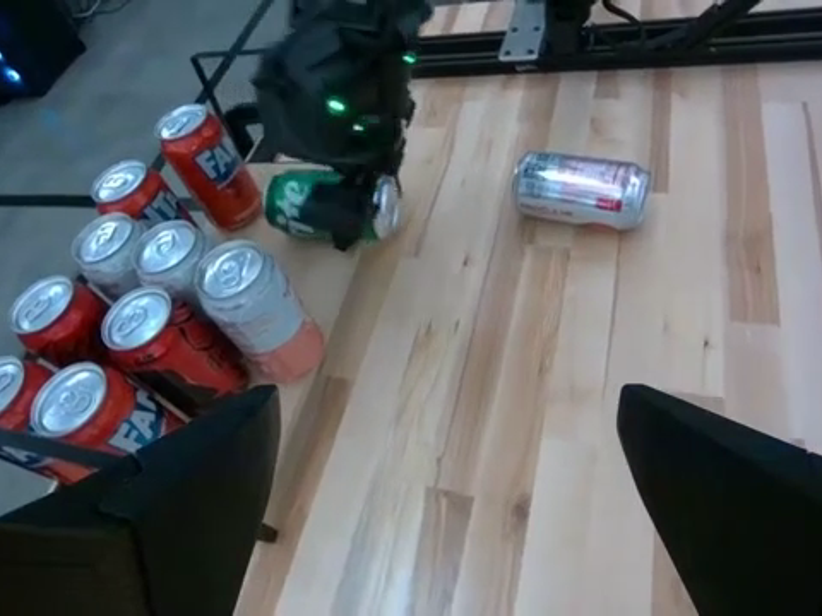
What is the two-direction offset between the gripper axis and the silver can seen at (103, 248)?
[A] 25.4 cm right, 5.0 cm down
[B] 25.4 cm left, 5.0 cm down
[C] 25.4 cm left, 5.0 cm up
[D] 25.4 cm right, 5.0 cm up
[B]

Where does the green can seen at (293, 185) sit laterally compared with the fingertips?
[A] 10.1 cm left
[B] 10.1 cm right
[A]

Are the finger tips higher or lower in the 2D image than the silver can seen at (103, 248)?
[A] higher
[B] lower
[B]

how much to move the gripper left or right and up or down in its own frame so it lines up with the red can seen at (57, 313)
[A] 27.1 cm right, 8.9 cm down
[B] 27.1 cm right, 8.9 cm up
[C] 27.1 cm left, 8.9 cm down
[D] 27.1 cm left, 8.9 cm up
[C]

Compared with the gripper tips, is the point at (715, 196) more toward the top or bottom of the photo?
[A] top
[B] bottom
[A]

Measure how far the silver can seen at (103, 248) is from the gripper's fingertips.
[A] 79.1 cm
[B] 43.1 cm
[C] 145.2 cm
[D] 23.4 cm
[B]

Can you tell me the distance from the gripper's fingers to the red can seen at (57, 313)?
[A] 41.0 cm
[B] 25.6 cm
[A]

